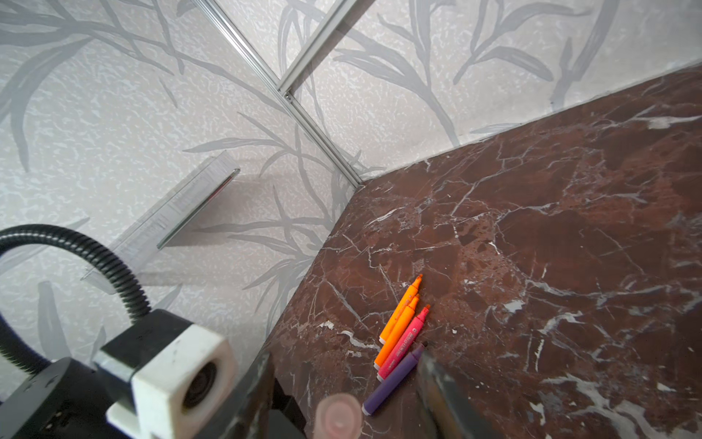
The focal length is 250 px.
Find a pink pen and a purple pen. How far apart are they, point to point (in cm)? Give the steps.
Pink pen: at (413, 330), depth ≈ 36.1 cm
Purple pen: at (410, 360), depth ≈ 33.5 cm
Offset across the image ≈ 3.0 cm
Depth offset = 36.1 − 33.5 = 2.6 cm
Distance = √(offset across the image² + depth offset²) = √(3.0² + 2.6²) = 4.0 cm
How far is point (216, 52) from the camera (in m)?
0.705
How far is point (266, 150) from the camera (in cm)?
77.0
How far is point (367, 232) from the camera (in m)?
0.648
